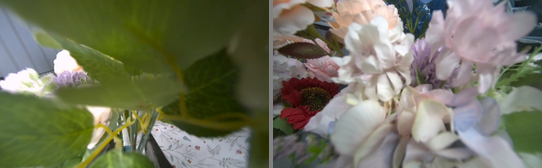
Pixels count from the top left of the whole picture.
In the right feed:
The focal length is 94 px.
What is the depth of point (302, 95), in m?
0.157
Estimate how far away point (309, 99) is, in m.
0.163
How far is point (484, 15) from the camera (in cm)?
5.1
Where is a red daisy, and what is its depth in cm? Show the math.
Position in the image: (307, 100)
Endpoints: (307, 105), (321, 88)
Size in pixels = √((321 − 307)² + (105 − 88)²) = 22 px
Physical size ≈ 3.8 cm
Depth = focal length × physical size / size in pixels = 94 × 3.8 / 22 = 16.2 cm
